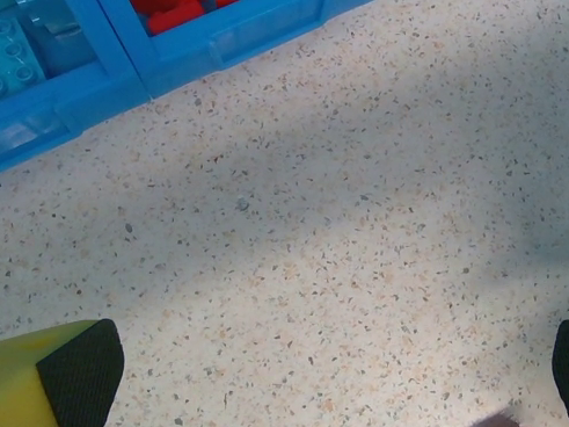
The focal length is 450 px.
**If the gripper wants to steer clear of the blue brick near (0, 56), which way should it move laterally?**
right

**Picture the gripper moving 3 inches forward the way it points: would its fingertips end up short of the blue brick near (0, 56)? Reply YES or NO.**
YES

